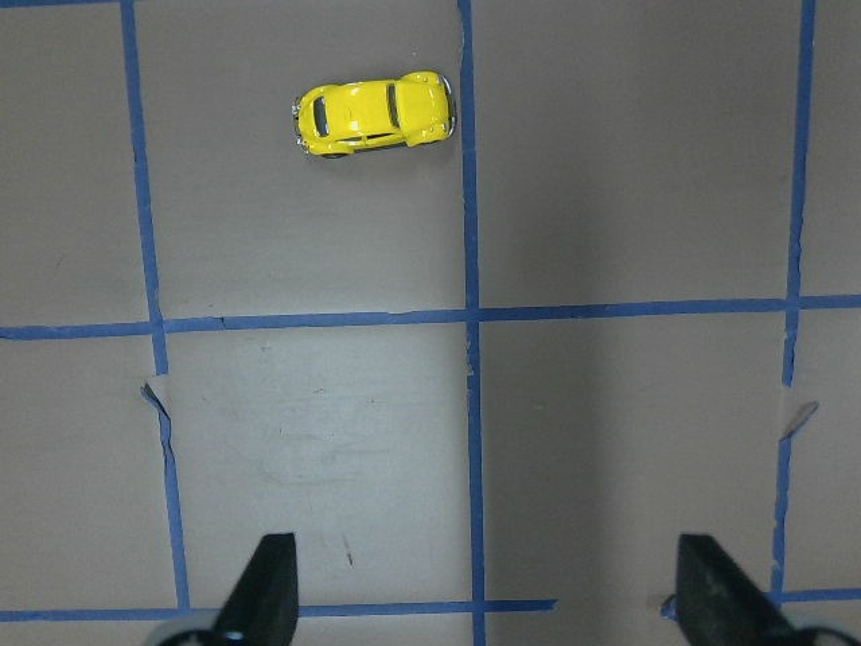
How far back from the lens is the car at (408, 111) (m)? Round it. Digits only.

0.43

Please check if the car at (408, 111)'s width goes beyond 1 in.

Yes

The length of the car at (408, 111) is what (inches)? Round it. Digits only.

4

